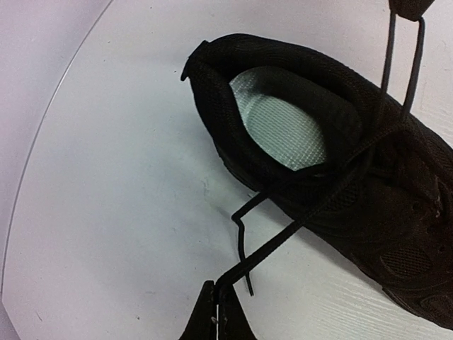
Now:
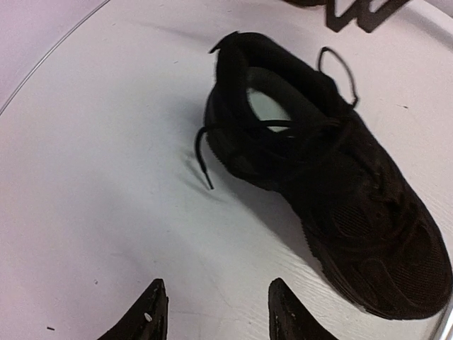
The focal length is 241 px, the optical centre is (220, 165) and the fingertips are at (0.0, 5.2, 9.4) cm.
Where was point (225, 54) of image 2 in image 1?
[198, 83]
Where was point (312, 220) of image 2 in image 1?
[361, 266]
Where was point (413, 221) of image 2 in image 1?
out of view
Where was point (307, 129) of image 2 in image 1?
[340, 169]
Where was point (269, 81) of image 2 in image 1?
[274, 82]
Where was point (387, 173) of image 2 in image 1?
[449, 188]
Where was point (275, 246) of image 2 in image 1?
[332, 270]
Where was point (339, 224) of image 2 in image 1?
[392, 267]
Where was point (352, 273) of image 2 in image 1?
[415, 307]
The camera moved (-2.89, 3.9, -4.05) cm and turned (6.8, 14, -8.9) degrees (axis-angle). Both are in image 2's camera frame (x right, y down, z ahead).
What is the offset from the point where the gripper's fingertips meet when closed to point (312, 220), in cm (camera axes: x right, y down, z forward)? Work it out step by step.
In image 1: (361, 266)
Lens distortion: too large to triangulate
Depth ≈ 15.4 cm
Right of the camera ≈ 6.3 cm
Down from the camera ≈ 3.8 cm
From the fingertips = (right, down, depth) − fingertips = (6.3, 3.8, 15.4) − (0.0, 5.2, 9.4) = (6.3, -1.4, 6.0) cm
Between the fingers? no
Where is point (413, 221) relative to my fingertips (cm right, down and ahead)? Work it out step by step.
In image 1: out of view, so can't triangulate
Depth ≈ 12.3 cm
Right of the camera ≈ 12.9 cm
Down from the camera ≈ 3.7 cm
From the fingertips = (right, down, depth) − fingertips = (12.9, 3.7, 12.3) − (0.0, 5.2, 9.4) = (12.9, -1.5, 2.9) cm
Between the fingers? no
